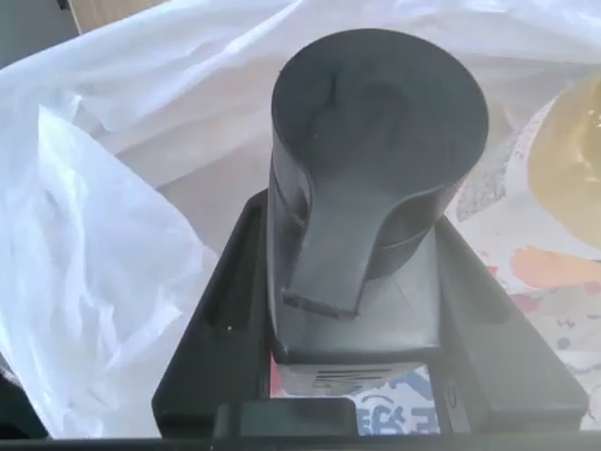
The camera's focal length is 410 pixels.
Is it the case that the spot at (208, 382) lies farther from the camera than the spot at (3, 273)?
no

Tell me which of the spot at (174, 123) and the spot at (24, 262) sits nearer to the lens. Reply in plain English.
The spot at (24, 262) is closest.

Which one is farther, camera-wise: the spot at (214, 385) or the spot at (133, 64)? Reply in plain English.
The spot at (133, 64) is the farther one.

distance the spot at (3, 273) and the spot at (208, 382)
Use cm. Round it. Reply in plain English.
Just about 11 cm.

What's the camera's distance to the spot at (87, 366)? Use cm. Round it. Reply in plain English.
Roughly 14 cm from the viewpoint.

